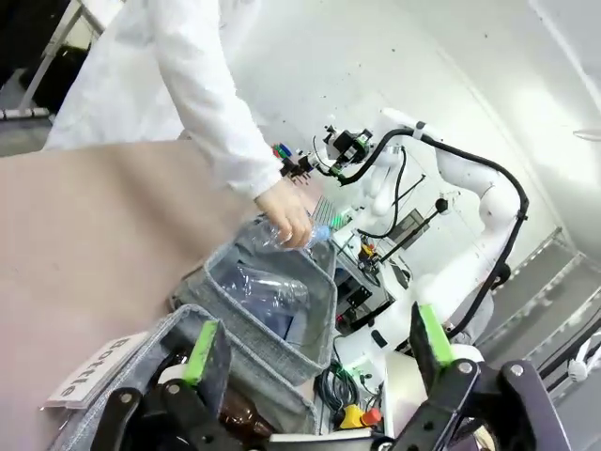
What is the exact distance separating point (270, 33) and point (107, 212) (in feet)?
10.82

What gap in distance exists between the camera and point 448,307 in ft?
2.73

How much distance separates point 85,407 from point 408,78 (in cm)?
348.4

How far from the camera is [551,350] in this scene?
7.638 feet

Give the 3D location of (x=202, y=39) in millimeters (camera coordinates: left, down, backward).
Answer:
(160, -309, -476)

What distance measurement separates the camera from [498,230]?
799 millimetres

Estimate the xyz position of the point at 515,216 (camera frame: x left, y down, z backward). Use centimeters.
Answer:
(-55.9, -3.7, -76.7)

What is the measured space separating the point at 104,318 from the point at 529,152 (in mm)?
3756

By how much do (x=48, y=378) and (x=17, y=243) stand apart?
6.34 inches

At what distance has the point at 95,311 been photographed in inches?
13.17

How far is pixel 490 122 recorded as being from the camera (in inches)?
116.81

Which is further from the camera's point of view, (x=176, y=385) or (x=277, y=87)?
(x=277, y=87)

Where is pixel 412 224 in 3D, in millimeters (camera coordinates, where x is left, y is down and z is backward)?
(-917, -55, -2691)

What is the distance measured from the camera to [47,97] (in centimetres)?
150.8

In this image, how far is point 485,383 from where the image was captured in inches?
3.36

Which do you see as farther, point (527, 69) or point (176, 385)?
point (527, 69)

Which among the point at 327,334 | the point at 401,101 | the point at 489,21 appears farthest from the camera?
the point at 401,101

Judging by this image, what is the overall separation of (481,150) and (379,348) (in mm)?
2916

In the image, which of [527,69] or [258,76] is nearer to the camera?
[527,69]

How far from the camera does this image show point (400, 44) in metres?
2.92

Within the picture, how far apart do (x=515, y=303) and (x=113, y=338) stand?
4.13 meters

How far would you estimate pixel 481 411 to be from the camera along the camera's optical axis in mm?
85

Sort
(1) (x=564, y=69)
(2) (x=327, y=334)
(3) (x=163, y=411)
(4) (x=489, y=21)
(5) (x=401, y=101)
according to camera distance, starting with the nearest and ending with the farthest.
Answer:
1. (3) (x=163, y=411)
2. (2) (x=327, y=334)
3. (1) (x=564, y=69)
4. (4) (x=489, y=21)
5. (5) (x=401, y=101)
